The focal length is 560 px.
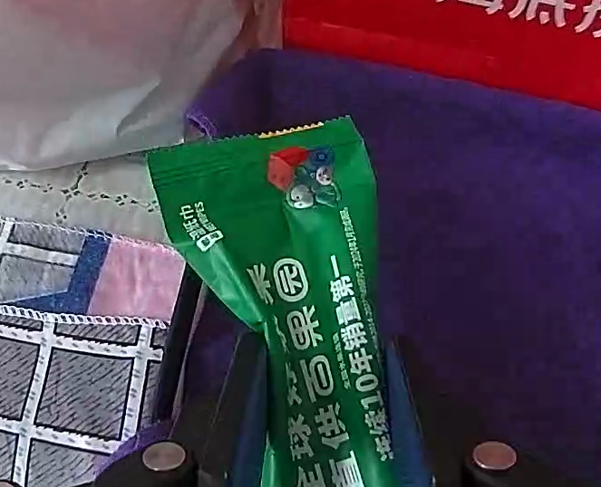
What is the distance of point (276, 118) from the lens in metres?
0.251

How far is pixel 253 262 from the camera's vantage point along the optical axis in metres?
0.124

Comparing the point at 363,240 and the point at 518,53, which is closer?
the point at 363,240

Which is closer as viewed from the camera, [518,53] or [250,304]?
[250,304]

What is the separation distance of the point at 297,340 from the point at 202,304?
0.309ft

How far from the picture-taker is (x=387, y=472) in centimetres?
10.6

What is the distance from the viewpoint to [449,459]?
7.8cm

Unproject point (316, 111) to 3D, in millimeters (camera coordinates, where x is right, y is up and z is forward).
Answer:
(7, 61, 253)

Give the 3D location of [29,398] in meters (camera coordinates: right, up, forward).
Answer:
(-0.108, -0.063, 0.198)

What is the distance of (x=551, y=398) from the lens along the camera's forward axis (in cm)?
20.6

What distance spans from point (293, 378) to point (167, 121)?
159mm

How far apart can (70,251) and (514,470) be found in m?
0.207

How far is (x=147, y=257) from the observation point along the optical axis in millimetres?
233

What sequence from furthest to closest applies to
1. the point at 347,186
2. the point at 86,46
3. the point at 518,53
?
the point at 518,53 → the point at 86,46 → the point at 347,186

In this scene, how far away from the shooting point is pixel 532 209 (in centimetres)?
25.1

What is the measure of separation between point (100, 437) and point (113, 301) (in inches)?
2.26

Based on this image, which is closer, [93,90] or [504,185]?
[93,90]

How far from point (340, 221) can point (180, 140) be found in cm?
14.9

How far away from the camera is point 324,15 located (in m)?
0.239

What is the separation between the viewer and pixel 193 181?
128mm

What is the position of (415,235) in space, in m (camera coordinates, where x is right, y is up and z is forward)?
(0.051, 0.003, 0.242)

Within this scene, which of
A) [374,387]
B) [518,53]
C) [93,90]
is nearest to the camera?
[374,387]
